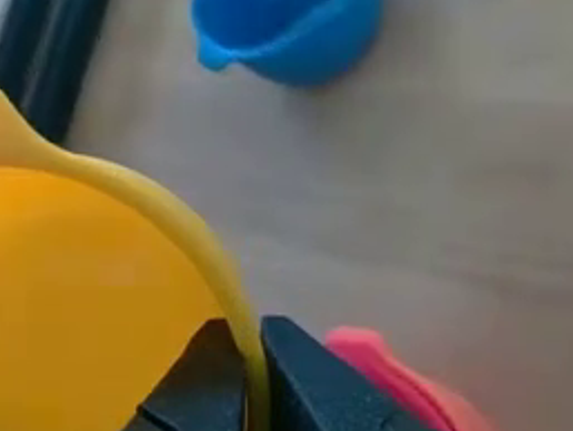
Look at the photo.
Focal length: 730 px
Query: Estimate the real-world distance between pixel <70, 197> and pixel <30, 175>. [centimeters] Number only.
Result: 0.7
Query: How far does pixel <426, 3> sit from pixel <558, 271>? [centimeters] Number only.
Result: 12.2
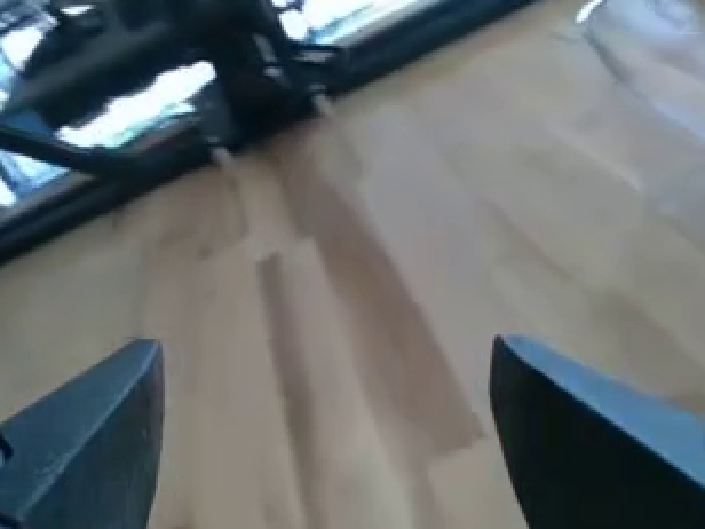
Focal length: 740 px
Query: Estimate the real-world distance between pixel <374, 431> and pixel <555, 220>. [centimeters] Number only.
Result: 16.5
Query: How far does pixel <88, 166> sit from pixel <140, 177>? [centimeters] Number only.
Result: 5.2
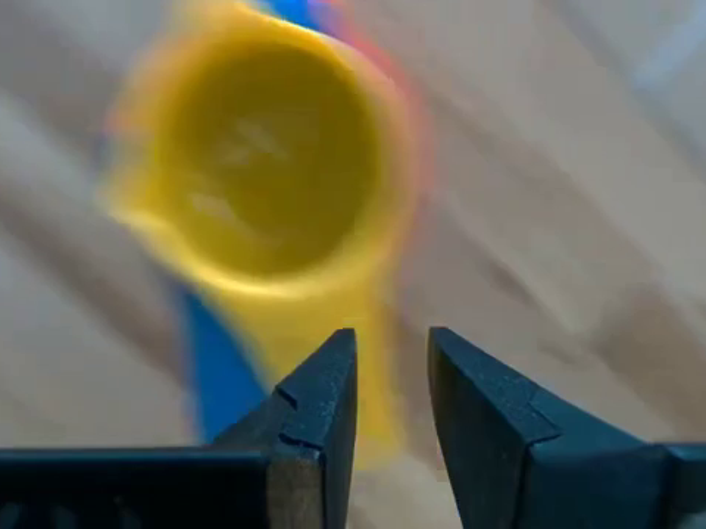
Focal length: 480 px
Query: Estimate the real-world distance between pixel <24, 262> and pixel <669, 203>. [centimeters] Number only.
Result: 26.6
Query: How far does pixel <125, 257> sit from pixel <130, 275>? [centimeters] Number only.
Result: 0.7
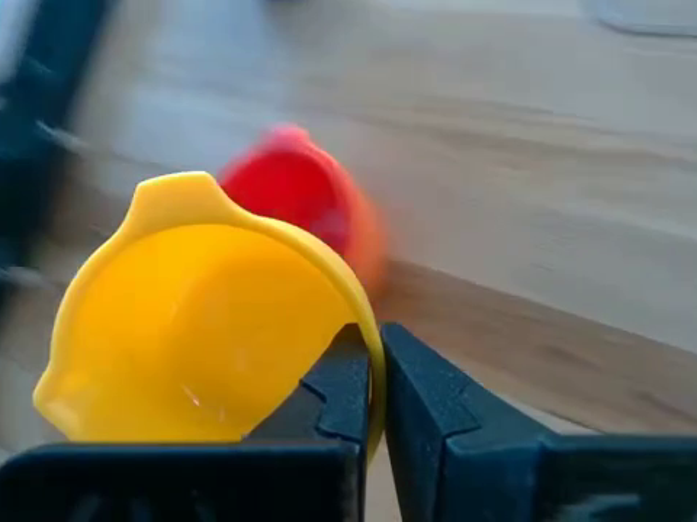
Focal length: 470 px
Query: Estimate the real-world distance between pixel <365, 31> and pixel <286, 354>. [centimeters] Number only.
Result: 22.0
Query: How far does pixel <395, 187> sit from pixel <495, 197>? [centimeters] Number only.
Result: 5.1
